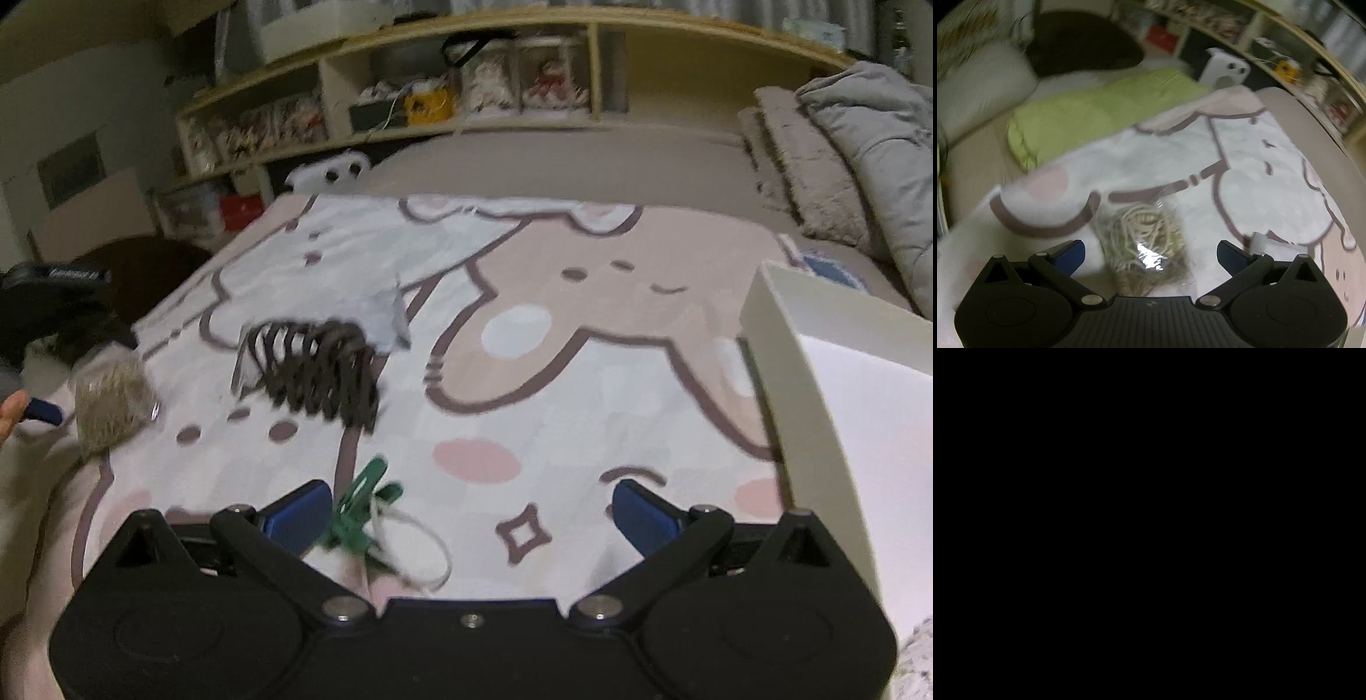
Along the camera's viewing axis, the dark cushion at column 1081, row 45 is 58.2 cm out.
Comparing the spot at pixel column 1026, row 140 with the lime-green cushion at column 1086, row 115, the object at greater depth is the lime-green cushion at column 1086, row 115.
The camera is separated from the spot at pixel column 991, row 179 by 38.5 cm.
